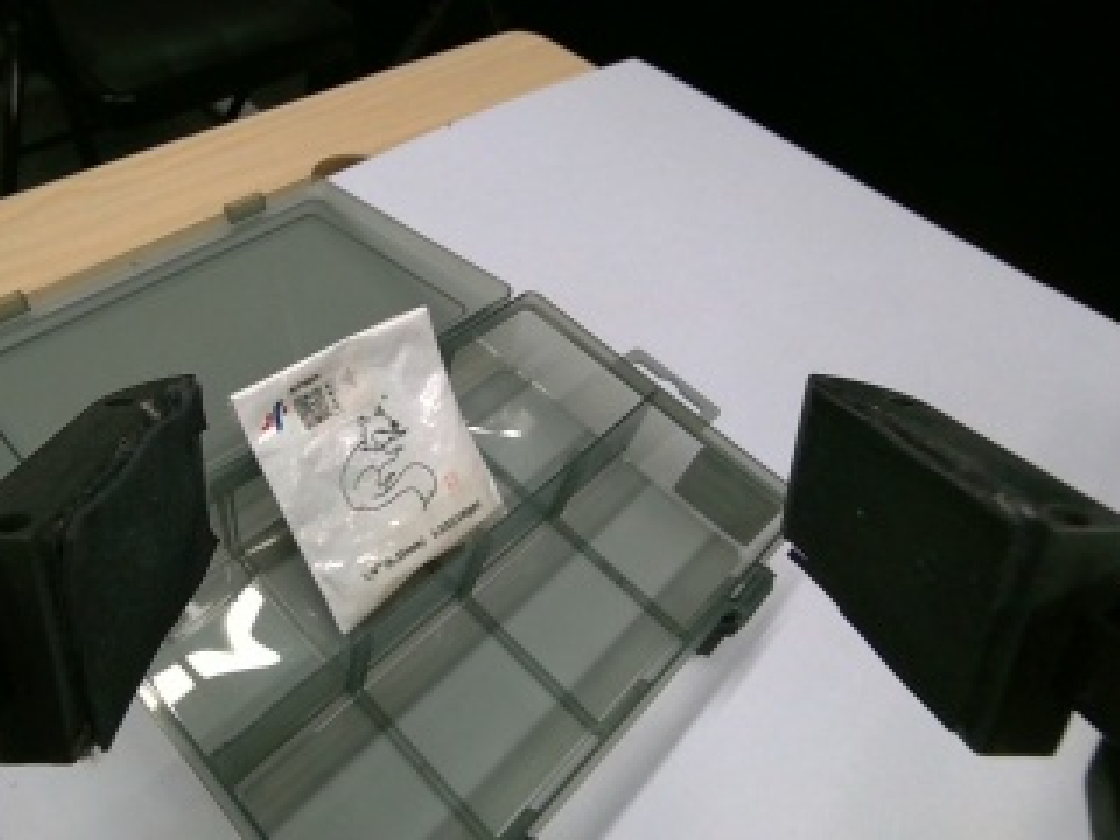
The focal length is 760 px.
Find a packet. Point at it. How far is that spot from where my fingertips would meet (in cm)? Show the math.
Where the fingertips would meet: at (519, 433), depth ≈ 11.2 cm
Packet: at (365, 463), depth ≈ 24.9 cm
Forward = object depth − fingertip depth = 24.9 − 11.2 = 13.7 cm
Right of the fingertips ≈ -3.8 cm
Down from the fingertips ≈ 1.2 cm
Total distance = √(forward² + right² + down²) = √(13.7² + (-3.8)² + 1.2²) = 14.3 cm
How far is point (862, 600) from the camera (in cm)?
8.9
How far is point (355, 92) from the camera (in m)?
0.492
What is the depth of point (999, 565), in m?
0.069
